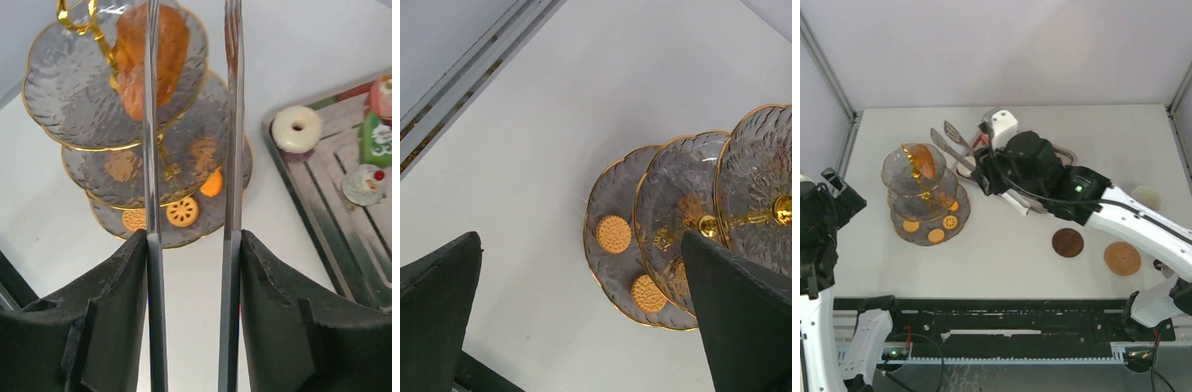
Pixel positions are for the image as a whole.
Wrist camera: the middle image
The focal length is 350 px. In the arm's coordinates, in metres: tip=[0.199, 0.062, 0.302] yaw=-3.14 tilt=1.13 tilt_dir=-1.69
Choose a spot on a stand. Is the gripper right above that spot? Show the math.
Stand: pixel (768, 163)
Going straight down, the gripper lands at: (525, 266)
Offset right in the image ≈ 0.158 m
Offset up in the image ≈ 0.066 m
Image right, in the arm's axes = (cos(yaw), sin(yaw)) = (cos(-3.14), sin(-3.14)) = (-1.000, -0.002)
Image up, in the arm's axes = (-sin(yaw), cos(yaw)) = (0.002, -1.000)
Move = offset right * image right + offset up * image up = 0.158 * (-1.000, -0.002) + 0.066 * (0.002, -1.000) = (-0.158, -0.066) m
New position = tip + move = (0.199, 0.062) + (-0.158, -0.066) = (0.041, -0.004) m
Distance to move = sqrt((-0.158)^2 + (-0.066)^2) = 0.171 m
Lined up (within 0.02 m)? 0.171 >= 0.02, so no
